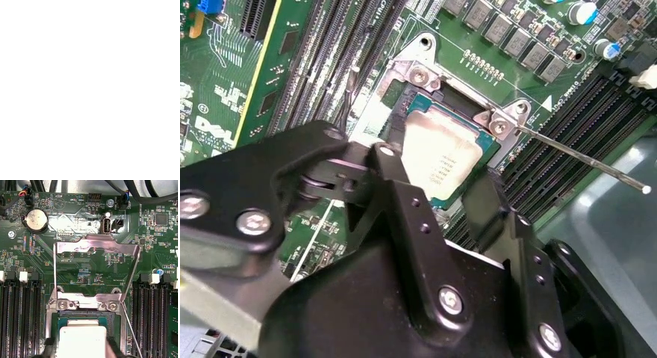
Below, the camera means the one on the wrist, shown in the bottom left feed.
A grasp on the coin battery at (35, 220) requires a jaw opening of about 2.3 cm.
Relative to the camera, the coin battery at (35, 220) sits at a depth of 16.3 cm.
